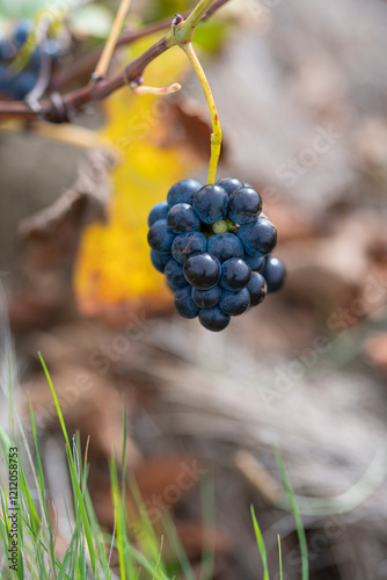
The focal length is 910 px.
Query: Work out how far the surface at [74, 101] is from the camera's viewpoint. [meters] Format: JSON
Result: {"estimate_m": 0.406}
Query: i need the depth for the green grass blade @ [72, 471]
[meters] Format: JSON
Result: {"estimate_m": 0.307}
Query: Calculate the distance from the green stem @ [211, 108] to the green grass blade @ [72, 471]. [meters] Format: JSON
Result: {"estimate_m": 0.132}
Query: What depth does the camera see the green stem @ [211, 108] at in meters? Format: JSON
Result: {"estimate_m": 0.313}
